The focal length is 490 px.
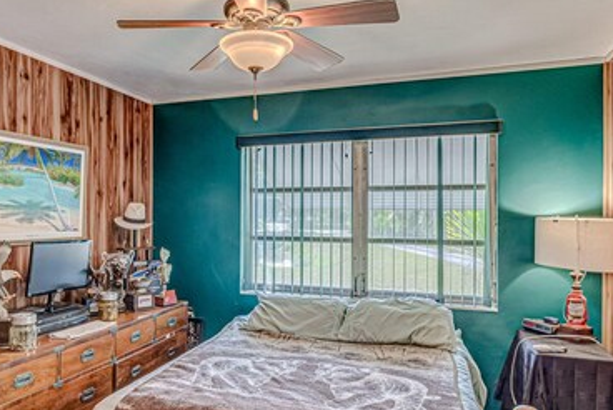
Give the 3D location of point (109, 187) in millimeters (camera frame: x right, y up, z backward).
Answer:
(-1681, 149, -3941)

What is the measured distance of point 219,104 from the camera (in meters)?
4.41

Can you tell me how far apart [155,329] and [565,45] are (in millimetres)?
3390

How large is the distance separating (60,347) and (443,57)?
3.09 m

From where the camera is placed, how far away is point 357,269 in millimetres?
4105

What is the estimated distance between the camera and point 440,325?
3.35 m

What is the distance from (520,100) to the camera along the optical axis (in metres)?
3.81

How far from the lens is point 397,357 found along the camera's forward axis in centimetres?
306

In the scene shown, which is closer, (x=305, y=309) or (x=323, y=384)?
(x=323, y=384)

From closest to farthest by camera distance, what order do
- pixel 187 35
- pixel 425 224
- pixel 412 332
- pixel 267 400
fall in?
1. pixel 267 400
2. pixel 187 35
3. pixel 412 332
4. pixel 425 224

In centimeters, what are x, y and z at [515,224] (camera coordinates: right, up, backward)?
(149, -13, -382)

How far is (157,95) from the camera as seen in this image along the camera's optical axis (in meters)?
4.30

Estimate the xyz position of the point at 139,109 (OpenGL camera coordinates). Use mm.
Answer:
(-1570, 895, -4355)

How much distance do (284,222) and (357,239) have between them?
65 cm

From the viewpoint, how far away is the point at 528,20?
2.91m

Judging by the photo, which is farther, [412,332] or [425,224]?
[425,224]

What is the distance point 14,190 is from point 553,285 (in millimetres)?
3774

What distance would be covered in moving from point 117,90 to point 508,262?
11.1 ft

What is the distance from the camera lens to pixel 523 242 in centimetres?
381

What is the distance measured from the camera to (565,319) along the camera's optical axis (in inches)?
144

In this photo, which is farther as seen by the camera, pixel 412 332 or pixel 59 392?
pixel 412 332

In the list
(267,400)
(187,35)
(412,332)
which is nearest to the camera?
(267,400)

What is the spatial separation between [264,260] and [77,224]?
5.30 ft
